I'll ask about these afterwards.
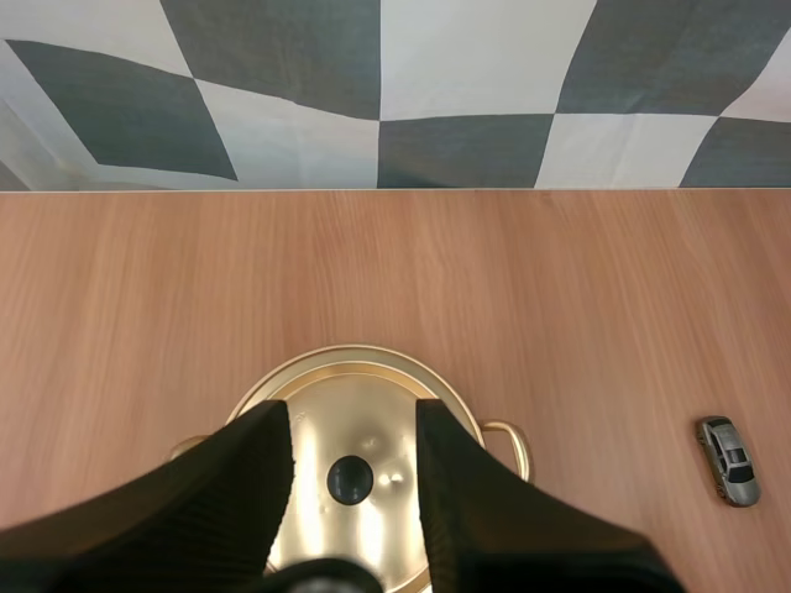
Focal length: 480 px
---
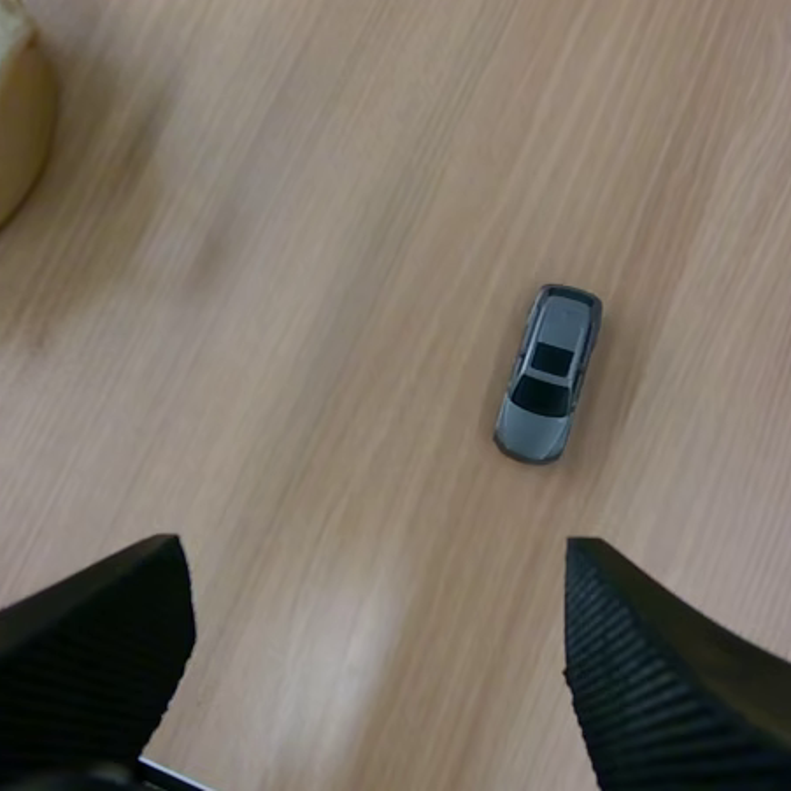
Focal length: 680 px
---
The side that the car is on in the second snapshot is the right.
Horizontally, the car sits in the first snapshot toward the right.
